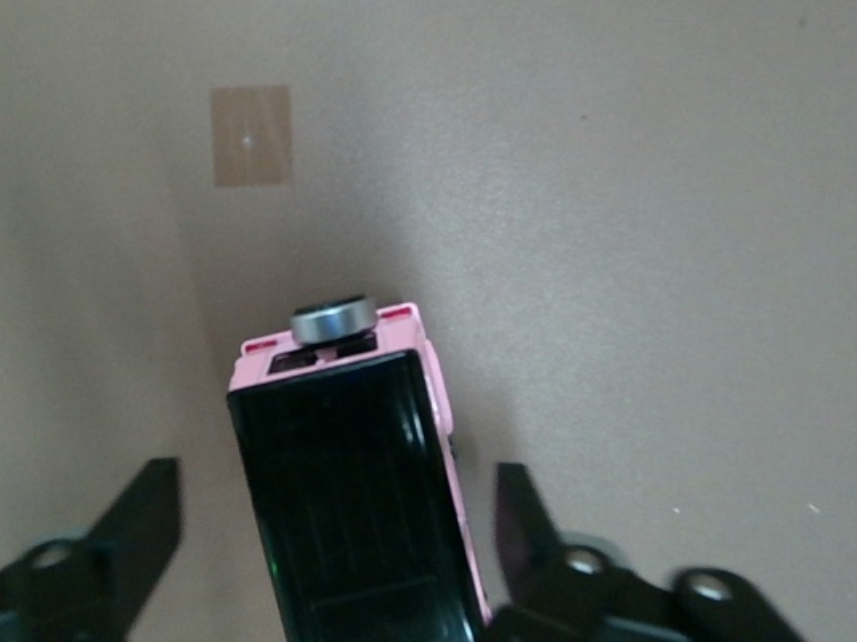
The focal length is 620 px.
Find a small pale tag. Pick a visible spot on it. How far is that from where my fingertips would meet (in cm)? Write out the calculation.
Where the fingertips would meet: pixel (343, 485), depth ≈ 16.4 cm
Small pale tag: pixel (249, 113), depth ≈ 18.3 cm
Ahead = object depth − fingertip depth = 18.3 − 16.4 = 1.9 cm
Right of the fingertips ≈ -2.9 cm
Down from the fingertips ≈ -10.3 cm
Distance = √(ahead² + right² + down²) = √(1.9² + (-2.9)² + (-10.3)²) = 10.9 cm
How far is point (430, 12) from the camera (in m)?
0.185
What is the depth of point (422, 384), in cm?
12.7
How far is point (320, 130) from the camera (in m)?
0.184
